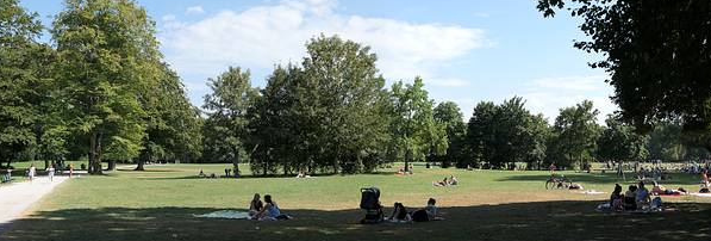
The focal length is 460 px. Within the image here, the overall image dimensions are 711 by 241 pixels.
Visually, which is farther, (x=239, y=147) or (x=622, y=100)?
(x=239, y=147)

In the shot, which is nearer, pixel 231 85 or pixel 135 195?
pixel 135 195

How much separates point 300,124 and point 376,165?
1159 cm

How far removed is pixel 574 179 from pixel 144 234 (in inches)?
1538

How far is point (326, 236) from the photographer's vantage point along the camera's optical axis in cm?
1158

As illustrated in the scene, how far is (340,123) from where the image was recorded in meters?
48.1

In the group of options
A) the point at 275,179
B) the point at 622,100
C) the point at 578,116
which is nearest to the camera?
the point at 622,100

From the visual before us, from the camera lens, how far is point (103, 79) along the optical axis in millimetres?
43373

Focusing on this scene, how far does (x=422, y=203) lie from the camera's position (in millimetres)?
21449

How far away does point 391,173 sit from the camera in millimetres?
55213

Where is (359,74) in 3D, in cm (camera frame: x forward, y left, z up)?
(5041, -39, 501)

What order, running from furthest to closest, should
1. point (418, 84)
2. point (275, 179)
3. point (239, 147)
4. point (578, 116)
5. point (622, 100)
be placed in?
point (578, 116), point (418, 84), point (239, 147), point (275, 179), point (622, 100)

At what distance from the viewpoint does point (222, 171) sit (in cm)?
7140

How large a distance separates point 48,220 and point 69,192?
12.8m

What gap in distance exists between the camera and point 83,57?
43.3 meters

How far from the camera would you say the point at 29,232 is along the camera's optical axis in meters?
11.5

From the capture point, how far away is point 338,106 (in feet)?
159

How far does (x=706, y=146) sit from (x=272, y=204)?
209 ft

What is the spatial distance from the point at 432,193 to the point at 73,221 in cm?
1841

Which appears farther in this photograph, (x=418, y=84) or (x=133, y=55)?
(x=418, y=84)

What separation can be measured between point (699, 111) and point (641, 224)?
6.90 meters

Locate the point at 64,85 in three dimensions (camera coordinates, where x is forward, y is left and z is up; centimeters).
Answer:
(4457, 2803, 339)

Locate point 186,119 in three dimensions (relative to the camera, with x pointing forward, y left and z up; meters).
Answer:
(67.09, 24.57, 0.09)
